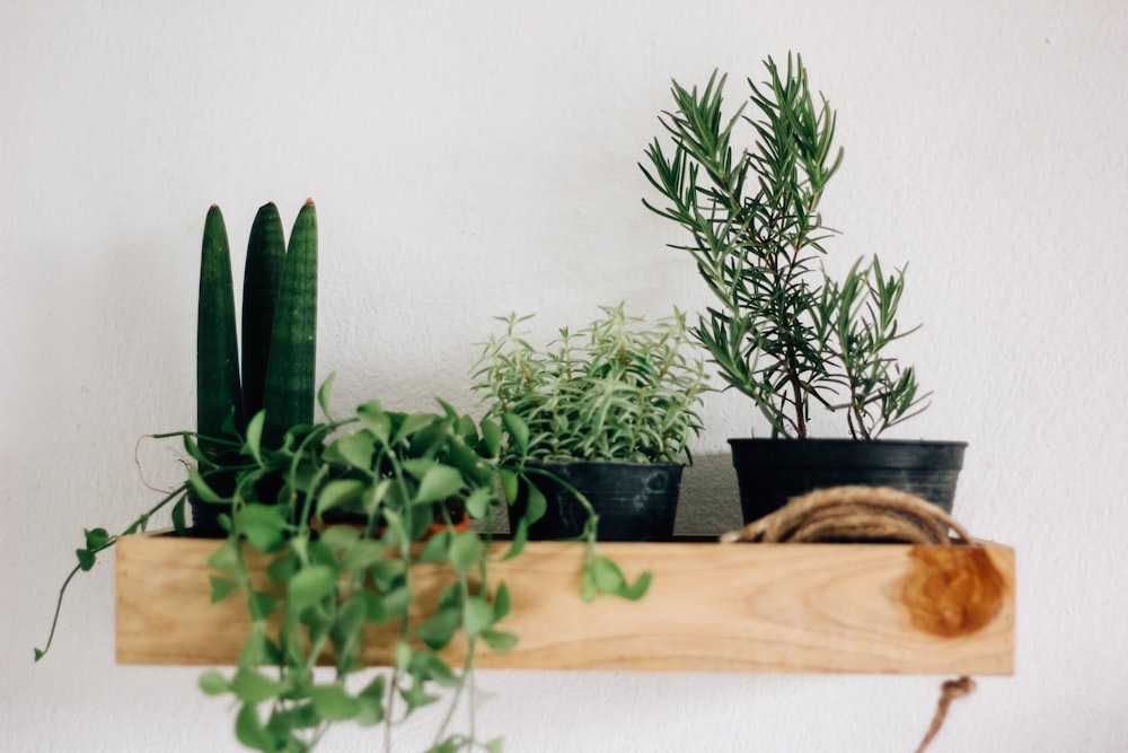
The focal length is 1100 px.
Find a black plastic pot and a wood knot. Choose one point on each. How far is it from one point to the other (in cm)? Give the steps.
Black plastic pot: at (842, 469), depth ≈ 56.9 cm
Wood knot: at (951, 589), depth ≈ 53.5 cm
Difference across the image ≈ 7.1 cm
Depth difference = 56.9 - 53.5 = 3.4 cm
Distance = sqrt(difference across the image^2 + depth difference^2) = sqrt(7.1^2 + 3.4^2) = 7.9 cm
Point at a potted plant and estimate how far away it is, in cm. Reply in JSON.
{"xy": [789, 296], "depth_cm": 63.0}
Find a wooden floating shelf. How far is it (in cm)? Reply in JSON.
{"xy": [652, 629], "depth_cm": 53.2}
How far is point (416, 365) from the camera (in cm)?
71.5
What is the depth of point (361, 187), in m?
0.726
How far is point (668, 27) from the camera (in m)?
0.726
